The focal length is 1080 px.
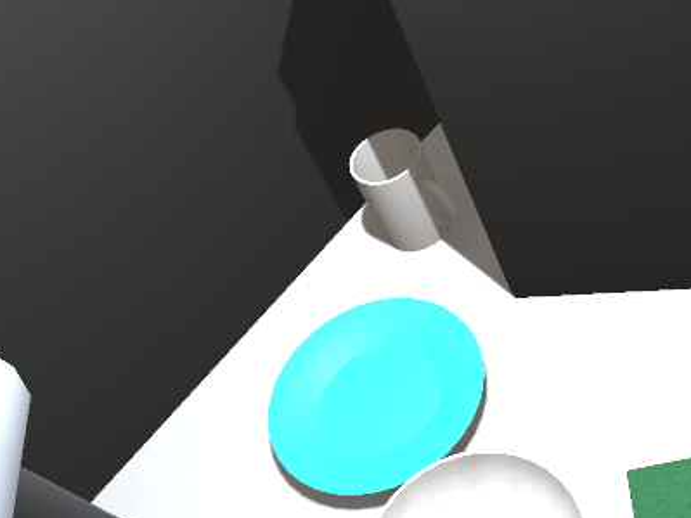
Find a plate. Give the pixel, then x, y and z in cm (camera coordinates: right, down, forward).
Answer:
(376,395), at (2.9, 12.3, 97.7)

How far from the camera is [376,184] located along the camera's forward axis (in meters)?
1.006

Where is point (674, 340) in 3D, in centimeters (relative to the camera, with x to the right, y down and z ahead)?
(28.1, 7.0, 90.0)

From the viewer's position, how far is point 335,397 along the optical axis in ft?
3.260

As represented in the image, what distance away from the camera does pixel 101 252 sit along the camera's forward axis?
1.159 metres

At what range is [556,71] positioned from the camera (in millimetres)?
762

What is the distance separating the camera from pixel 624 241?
89.5 cm

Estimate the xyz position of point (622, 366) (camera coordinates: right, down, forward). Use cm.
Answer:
(23.6, 9.2, 90.4)

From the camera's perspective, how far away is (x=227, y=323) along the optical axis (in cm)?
132.0

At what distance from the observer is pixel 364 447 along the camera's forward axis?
37.30 inches

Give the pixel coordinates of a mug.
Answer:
(404, 196)

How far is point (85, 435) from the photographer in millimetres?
1232
